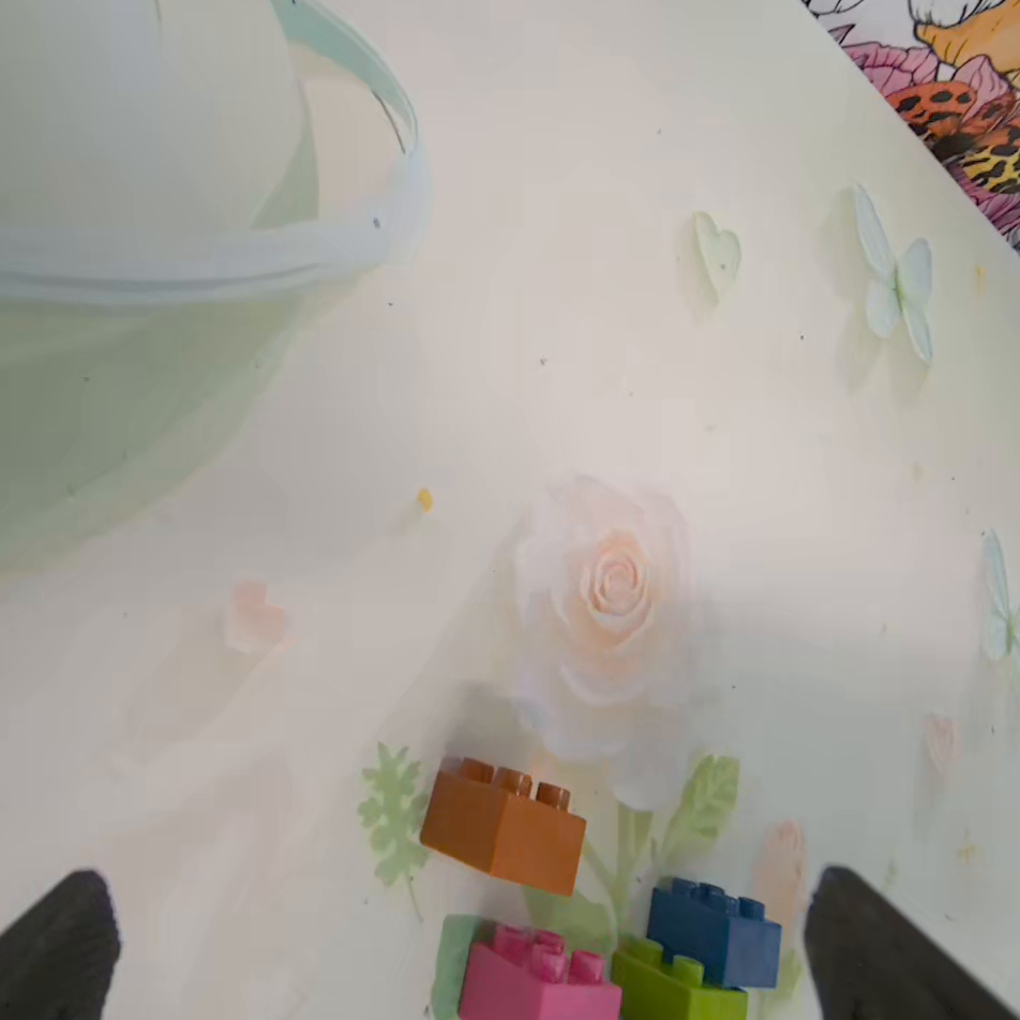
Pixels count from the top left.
What depth would a depth sensor at the camera report for the brown-orange hollow plastic brick seen at (500, 824)? Measure in centimetres. A rough figure will do. Digits only. -> 19
What depth would a depth sensor at the camera report for the pink cube-like brick seen at (536, 993)? Measure in centimetres. A rough figure will do. Digits only. -> 19
The brown-orange hollow plastic brick seen at (500, 824) — real length? Measure in centimetres. A rough figure will do. Digits only. -> 4
